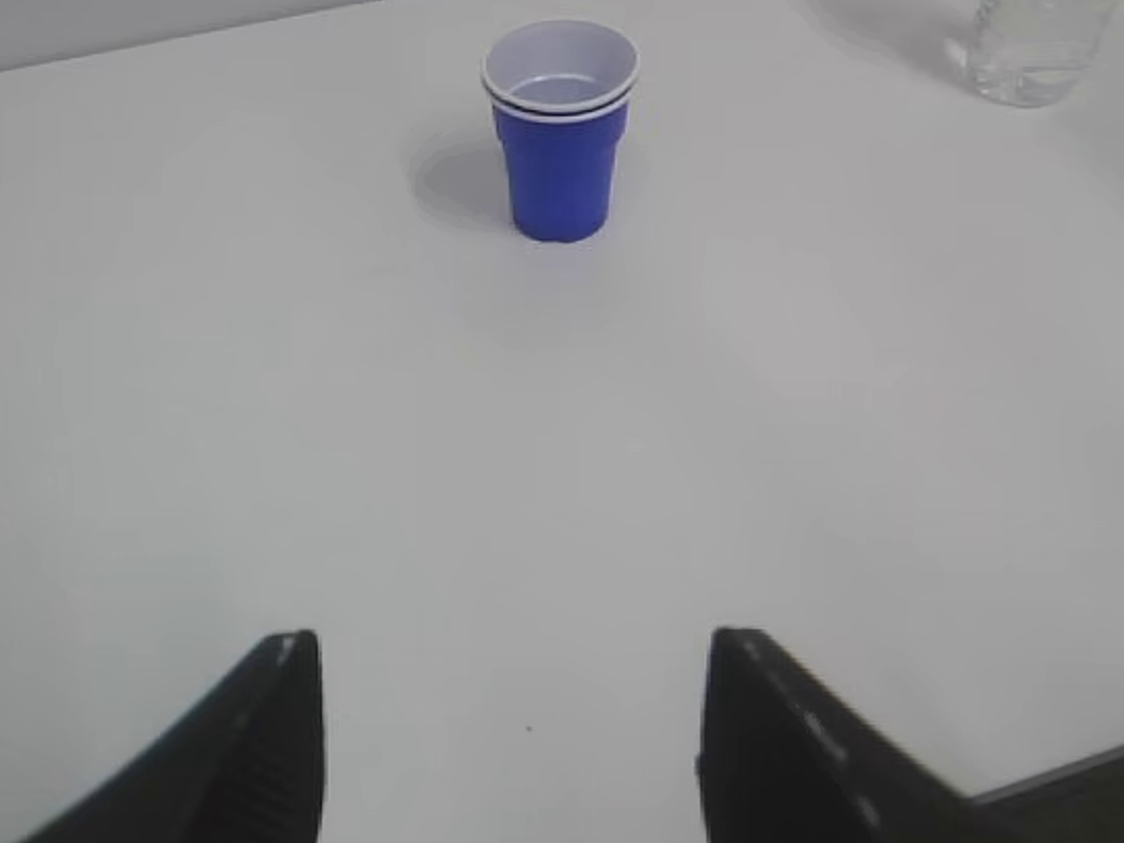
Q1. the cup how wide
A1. 6.0 cm.

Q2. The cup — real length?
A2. 10.5 cm.

